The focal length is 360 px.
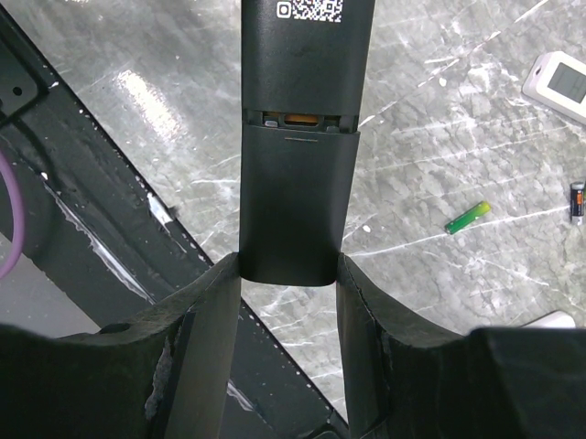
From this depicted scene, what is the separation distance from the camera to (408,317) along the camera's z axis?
0.082 metres

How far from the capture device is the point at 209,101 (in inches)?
11.34

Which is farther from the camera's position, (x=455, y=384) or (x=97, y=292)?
(x=97, y=292)

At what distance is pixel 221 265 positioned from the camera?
0.123 metres

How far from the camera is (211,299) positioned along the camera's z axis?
97mm

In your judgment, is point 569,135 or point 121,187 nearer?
point 121,187

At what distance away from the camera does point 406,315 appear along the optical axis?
0.083m

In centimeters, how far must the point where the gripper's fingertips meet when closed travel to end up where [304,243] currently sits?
1.8

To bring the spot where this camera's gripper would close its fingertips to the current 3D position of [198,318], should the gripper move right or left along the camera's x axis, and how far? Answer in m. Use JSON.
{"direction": "left", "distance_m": 0.018}

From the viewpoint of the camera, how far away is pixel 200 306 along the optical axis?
0.089 m

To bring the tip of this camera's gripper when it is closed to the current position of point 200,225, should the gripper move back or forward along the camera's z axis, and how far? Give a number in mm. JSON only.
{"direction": "forward", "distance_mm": 167}

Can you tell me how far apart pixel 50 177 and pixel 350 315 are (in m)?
0.300

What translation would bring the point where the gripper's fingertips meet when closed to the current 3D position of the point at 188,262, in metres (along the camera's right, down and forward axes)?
(-0.095, 0.022, 0.175)

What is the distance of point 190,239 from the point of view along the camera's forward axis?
0.318 metres

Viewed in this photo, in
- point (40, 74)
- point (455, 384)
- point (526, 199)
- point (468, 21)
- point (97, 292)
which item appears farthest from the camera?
point (526, 199)

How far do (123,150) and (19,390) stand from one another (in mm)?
294

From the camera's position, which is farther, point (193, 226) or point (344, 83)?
point (193, 226)

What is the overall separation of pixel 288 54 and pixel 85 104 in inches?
9.38

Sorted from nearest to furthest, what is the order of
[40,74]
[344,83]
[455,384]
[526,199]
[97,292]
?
[455,384]
[344,83]
[40,74]
[97,292]
[526,199]

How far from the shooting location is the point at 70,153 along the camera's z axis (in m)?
0.286

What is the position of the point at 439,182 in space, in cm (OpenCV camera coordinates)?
(12.8, -3.2, 33.1)

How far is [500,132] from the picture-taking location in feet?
1.063

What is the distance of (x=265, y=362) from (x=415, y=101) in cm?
28.6

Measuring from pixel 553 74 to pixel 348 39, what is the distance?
278 mm

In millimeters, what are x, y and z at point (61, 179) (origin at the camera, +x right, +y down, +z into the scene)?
(-193, -31, 290)

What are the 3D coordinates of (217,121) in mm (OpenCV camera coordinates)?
(-67, -79, 293)
